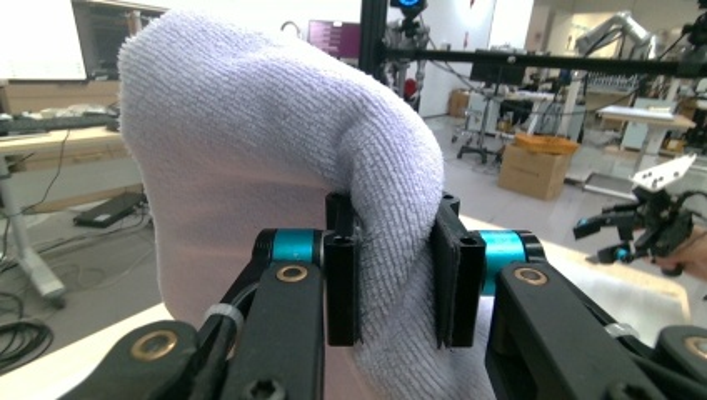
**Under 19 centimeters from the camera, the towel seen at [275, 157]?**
Yes

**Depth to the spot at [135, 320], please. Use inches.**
Roughly 17.8 inches

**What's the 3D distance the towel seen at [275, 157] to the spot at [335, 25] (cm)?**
Roughly 363.6 centimeters

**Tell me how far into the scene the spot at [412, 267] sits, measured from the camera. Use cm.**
Roughly 8.7 centimeters

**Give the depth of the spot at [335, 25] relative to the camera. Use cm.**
Roughly 335.5 centimeters

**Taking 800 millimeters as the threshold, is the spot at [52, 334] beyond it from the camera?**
Yes

